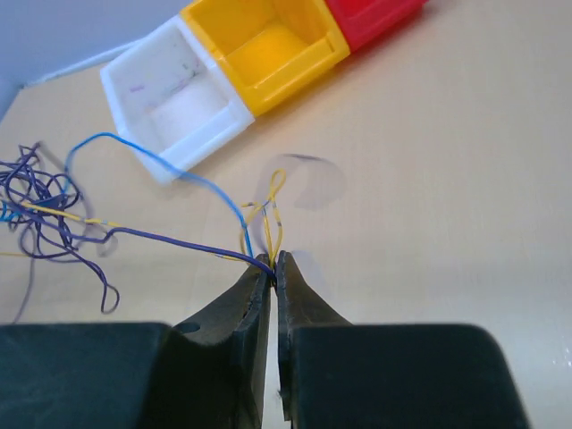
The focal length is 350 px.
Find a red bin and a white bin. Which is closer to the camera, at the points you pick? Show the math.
Red bin: pixel (364, 20), depth ≈ 35.6 cm
White bin: pixel (175, 105), depth ≈ 47.1 cm
Compare the depths: 35.6 < 47.1
Closer: red bin
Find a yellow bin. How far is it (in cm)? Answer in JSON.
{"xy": [273, 46], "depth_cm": 45.3}
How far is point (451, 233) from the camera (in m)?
0.269
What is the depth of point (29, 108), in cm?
63.0
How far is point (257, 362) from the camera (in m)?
0.082
